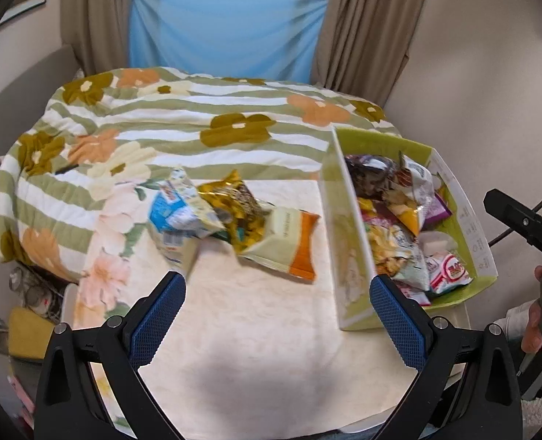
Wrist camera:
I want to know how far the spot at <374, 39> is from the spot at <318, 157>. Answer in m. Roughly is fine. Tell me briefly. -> Approximately 1.04 m.
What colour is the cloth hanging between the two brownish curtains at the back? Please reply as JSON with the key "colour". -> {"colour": "blue"}
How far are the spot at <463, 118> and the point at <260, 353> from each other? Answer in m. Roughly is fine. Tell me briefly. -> Straight line: 1.16 m.
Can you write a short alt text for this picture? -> A gripper reaches over a table in a bedroom, with several packets lying loose and others held in an open box.
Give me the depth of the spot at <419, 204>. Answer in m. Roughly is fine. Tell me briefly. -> It's 0.27 m away.
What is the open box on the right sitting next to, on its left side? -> It is next to a few loose packages lying on the table.
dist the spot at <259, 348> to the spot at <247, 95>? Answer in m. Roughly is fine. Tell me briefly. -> It comes to 1.00 m.
